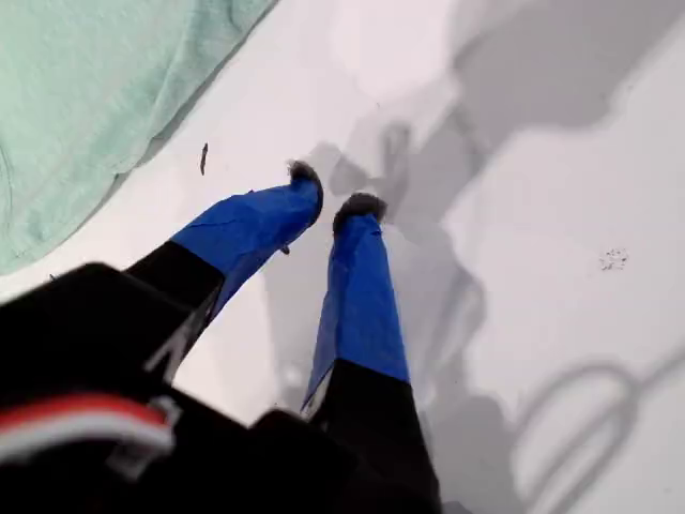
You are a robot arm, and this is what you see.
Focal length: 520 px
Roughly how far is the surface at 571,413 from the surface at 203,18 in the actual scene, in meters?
0.165 meters.
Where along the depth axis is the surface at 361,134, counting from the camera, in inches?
6.4 inches.
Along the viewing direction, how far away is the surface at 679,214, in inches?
5.2 inches.
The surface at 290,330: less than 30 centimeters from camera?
Yes.
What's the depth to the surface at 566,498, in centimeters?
15.8 centimeters.
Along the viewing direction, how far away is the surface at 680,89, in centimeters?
12.7 centimeters.
